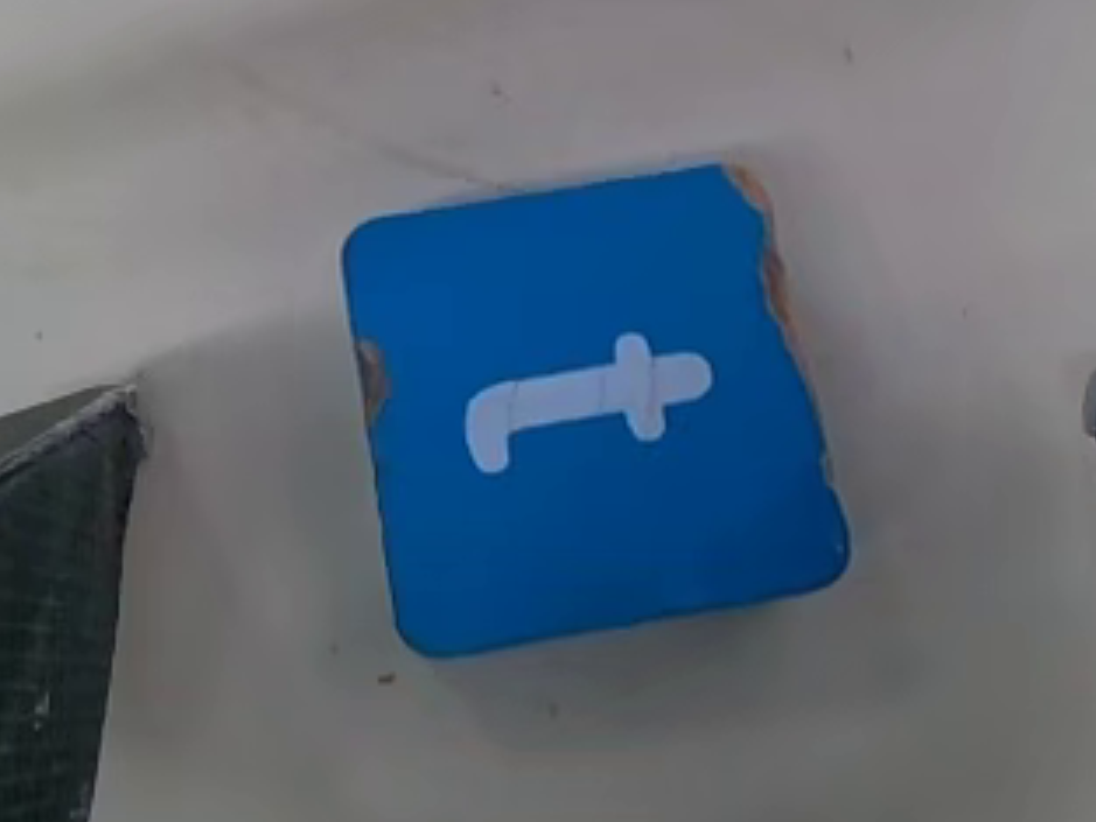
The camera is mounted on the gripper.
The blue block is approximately 30 millimeters in width.
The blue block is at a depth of 94 millimeters.
